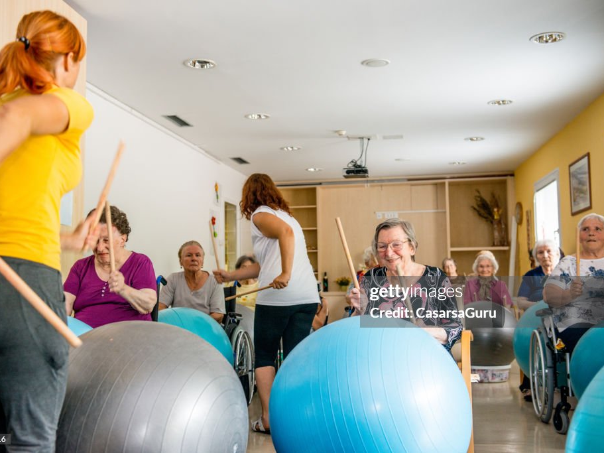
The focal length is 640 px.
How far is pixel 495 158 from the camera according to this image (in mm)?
8903

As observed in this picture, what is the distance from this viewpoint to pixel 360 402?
6.89 ft

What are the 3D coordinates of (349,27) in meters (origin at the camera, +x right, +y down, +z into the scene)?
(0.31, -1.32, 4.23)

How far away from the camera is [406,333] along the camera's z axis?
2271mm

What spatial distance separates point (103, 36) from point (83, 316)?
2199mm

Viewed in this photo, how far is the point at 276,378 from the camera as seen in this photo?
2.41m

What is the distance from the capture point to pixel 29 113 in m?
1.16

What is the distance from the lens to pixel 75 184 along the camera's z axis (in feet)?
4.46

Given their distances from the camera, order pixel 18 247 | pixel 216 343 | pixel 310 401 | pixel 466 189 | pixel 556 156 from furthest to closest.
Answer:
pixel 466 189
pixel 556 156
pixel 216 343
pixel 310 401
pixel 18 247

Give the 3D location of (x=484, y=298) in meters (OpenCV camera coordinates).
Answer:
(1.44, 0.56, 5.03)

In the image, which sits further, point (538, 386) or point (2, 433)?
point (538, 386)

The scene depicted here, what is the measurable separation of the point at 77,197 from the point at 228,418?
2.38m

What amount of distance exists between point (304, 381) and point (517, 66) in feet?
12.4

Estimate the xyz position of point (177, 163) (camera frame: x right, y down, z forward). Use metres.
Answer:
(-1.42, -0.72, 7.20)

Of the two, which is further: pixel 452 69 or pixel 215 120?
pixel 215 120

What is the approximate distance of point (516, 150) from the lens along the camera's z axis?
329 inches

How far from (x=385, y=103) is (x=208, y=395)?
15.2 feet

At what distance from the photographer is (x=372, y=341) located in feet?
7.28

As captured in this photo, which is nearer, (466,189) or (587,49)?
(587,49)

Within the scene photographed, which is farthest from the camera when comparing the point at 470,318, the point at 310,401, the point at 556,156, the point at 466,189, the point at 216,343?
the point at 466,189

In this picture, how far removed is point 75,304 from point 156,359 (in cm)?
143

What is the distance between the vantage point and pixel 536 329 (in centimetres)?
404

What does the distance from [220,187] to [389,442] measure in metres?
6.88
